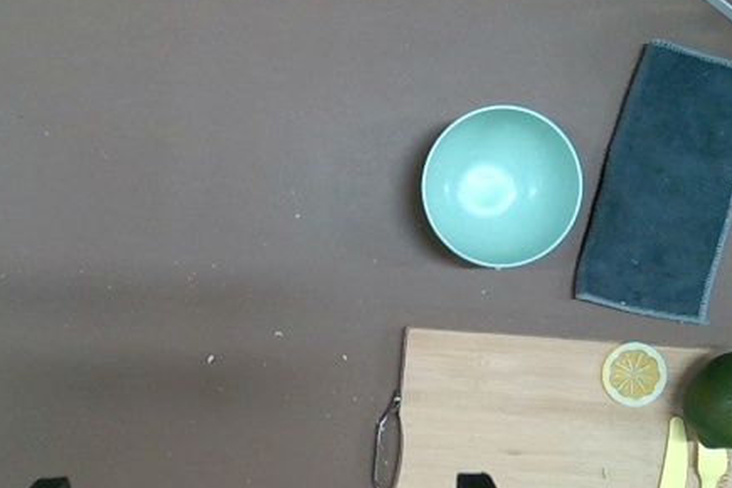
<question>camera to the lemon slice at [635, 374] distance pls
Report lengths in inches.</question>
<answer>Around 22.7 inches.</answer>
